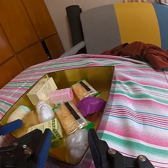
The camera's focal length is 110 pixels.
**Question:** Along the viewing direction, how far away is the brown cloth at pixel [151, 54] in mm? Digits only.
**Answer:** 345

**Question:** the depth at the gold tin tray at pixel [82, 73] in mm? Digits only.
**Answer:** 364

**Question:** From this vantage point, how far off is the spot at [115, 61] in mm? Digits only.
**Answer:** 445

**Question:** What's the z-distance of the spot at [52, 97] from the camera in mm? Digits only.
**Answer:** 285

**Question:** For this image, is the spot at [57, 24] less than 620mm away from the camera? Answer yes or no.
**Answer:** No.

**Question:** Check whether the spot at [94, 127] lies at a greater depth than the spot at [78, 143]. Answer yes or no.
**Answer:** Yes.

**Question:** The spot at [74, 31] is how far from the camera in mm? Digits only.
**Answer:** 1146

